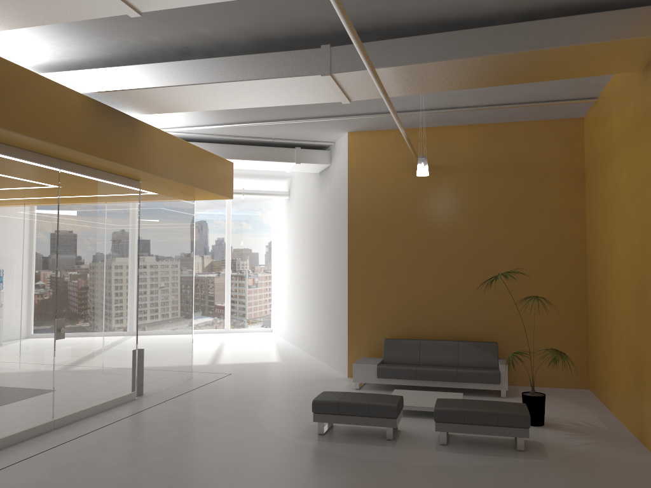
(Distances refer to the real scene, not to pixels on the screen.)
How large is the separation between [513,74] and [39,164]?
5.50 meters

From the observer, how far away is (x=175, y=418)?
24.0 ft

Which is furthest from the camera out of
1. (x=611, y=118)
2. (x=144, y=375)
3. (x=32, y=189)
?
(x=144, y=375)

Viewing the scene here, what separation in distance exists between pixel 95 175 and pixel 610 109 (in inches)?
275

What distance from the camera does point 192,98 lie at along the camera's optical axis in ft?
22.7

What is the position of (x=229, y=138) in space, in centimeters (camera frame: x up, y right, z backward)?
(205, -187, -1099)

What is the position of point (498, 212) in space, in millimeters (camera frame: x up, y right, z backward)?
(541, 2969, -9697)

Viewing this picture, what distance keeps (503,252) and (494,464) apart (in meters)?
4.73

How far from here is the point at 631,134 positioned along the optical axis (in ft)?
21.6

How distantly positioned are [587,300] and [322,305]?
17.1 ft

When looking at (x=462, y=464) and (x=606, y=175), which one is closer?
(x=462, y=464)

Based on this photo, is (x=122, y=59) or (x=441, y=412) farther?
(x=122, y=59)

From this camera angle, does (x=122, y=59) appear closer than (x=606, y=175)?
Yes

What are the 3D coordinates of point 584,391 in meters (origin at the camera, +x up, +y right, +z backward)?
(-2.37, 4.15, -9.04)

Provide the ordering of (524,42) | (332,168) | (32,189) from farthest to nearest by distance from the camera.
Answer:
(332,168), (32,189), (524,42)

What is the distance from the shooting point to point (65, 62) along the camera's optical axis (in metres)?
7.01

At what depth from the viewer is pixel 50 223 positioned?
267 inches

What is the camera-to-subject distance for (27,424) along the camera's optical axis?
6.39m

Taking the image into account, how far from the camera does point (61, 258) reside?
696 centimetres

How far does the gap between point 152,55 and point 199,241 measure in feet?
36.6

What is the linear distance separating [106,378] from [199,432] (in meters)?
1.91

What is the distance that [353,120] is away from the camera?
964 cm

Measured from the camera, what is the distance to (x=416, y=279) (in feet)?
32.8
